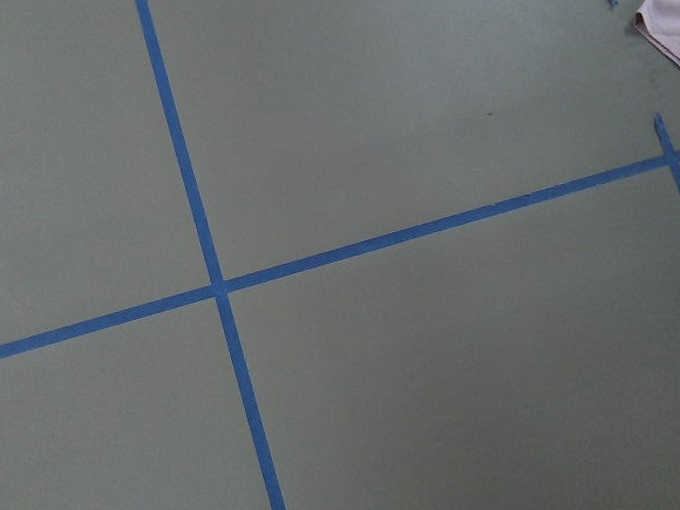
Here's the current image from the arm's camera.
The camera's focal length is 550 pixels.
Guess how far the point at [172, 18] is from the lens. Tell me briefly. Depth: 46 cm.
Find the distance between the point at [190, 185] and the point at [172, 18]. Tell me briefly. Best guess: 15 cm.
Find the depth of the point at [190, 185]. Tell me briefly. Looks like 44 cm.
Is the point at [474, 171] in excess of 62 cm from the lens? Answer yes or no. No.
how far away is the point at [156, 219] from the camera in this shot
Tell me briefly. I'd say 43 cm.
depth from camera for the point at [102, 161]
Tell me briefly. That's 44 cm.
